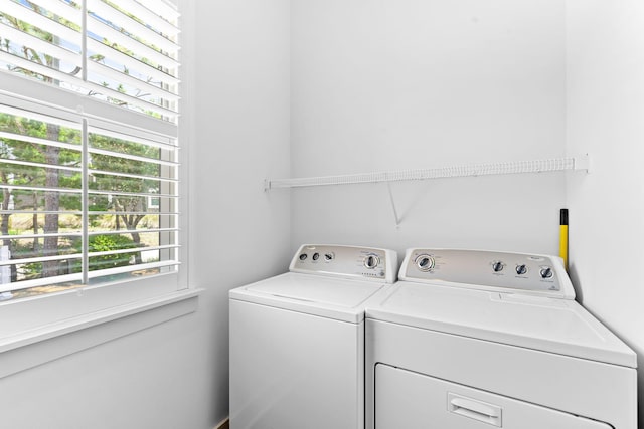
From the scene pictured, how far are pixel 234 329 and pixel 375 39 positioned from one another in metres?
1.85

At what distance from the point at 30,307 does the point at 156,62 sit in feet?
3.37

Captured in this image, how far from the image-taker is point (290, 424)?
49.3 inches

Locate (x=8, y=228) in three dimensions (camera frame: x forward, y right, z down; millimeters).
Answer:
(879, -923, 41)

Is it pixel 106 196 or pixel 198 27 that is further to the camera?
pixel 198 27

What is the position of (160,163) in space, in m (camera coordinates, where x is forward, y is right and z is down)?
(1.23, -0.67, -0.21)

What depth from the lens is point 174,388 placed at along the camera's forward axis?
1319 millimetres

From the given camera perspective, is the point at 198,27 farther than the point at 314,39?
No

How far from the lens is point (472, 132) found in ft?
5.23

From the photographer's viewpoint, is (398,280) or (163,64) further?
(398,280)

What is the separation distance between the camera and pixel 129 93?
1186 mm

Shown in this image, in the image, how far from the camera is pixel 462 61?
5.30ft

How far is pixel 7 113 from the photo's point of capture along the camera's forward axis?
0.84 metres

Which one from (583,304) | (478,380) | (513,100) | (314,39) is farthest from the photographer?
(314,39)

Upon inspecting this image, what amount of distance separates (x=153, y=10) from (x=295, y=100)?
3.35 ft

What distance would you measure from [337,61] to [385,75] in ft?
1.20

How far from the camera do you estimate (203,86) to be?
144 centimetres

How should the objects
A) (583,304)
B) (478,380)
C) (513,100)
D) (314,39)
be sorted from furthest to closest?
(314,39) → (513,100) → (583,304) → (478,380)

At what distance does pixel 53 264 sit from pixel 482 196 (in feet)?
6.07

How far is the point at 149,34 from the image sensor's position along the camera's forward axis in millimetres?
1191

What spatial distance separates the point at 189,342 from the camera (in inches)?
54.6

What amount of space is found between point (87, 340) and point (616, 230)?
1773 millimetres

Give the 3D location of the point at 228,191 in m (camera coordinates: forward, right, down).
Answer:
(1.58, -0.49, -0.12)
